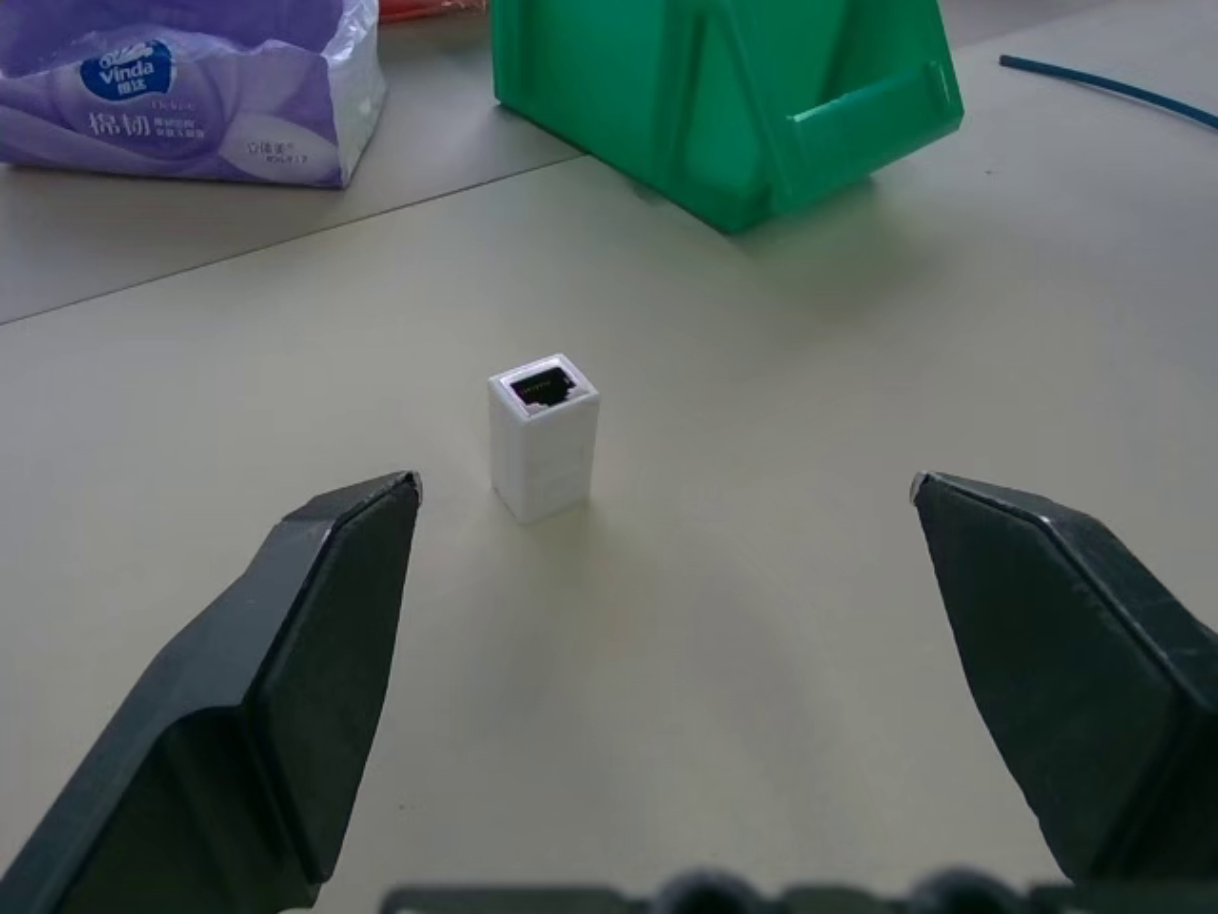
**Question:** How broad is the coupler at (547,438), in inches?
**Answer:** About 1.0 in.

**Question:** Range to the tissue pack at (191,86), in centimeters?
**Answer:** About 24.4 cm.

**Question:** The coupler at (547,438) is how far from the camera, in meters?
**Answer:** About 0.169 m.

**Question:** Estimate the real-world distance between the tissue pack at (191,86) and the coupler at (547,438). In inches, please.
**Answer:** About 7.4 in.

